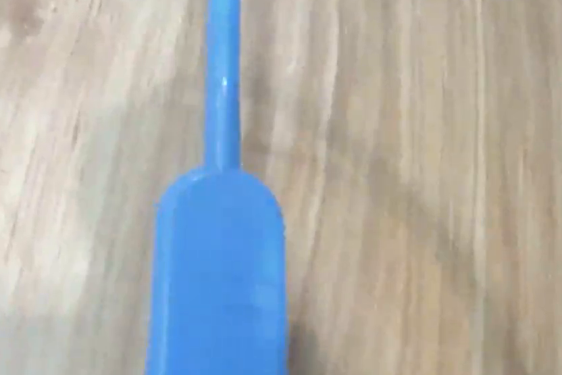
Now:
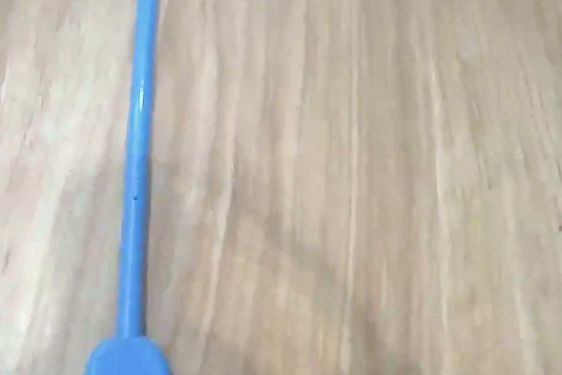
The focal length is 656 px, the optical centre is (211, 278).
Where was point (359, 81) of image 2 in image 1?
out of view
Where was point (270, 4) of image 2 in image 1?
out of view
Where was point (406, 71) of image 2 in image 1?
out of view
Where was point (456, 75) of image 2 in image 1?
out of view
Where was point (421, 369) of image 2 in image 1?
out of view
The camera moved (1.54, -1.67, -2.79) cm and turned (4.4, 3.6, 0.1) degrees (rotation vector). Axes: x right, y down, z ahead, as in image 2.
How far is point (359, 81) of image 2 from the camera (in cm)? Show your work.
In image 1: out of view, so can't triangulate
Estimated depth ≈ 21.8 cm
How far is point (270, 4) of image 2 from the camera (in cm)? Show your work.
In image 1: out of view, so can't triangulate
Estimated depth ≈ 22.7 cm
